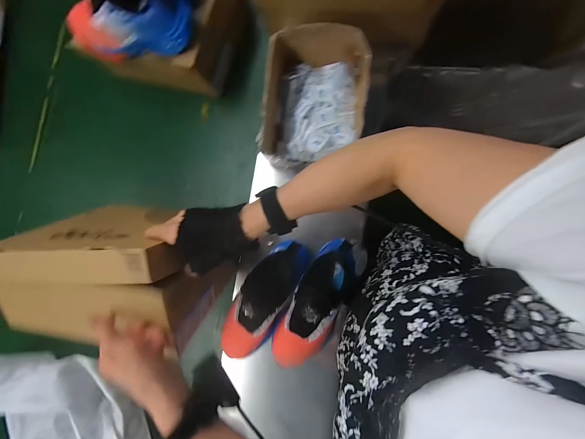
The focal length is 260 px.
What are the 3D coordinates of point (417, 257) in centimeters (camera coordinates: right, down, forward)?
(18.1, 5.5, 37.8)

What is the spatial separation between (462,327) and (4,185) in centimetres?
109.4

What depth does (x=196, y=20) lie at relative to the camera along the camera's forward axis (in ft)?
1.576

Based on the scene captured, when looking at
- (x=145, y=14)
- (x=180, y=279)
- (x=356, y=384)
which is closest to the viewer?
(x=356, y=384)

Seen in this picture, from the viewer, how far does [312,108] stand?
510mm

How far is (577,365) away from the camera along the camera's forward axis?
0.101m

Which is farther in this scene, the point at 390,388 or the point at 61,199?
the point at 61,199

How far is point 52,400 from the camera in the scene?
0.464 metres

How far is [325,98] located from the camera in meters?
0.509

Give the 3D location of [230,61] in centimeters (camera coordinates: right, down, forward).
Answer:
(-14.2, -36.0, 59.7)

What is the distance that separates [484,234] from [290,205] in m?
0.179

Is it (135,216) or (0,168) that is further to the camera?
(0,168)

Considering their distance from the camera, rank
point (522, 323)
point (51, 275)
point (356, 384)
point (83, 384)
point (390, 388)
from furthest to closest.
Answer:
point (83, 384), point (51, 275), point (356, 384), point (390, 388), point (522, 323)

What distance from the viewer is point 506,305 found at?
13.5cm

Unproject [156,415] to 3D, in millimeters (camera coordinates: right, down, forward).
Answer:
(-140, 202, 269)

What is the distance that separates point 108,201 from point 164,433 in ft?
2.721

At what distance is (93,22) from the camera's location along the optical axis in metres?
0.455

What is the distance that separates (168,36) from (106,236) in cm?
34.8

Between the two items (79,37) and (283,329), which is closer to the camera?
(283,329)

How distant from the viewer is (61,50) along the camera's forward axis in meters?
0.676

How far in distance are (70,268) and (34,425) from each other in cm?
31.2

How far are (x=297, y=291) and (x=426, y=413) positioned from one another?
0.268m

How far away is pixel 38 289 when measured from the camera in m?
0.373
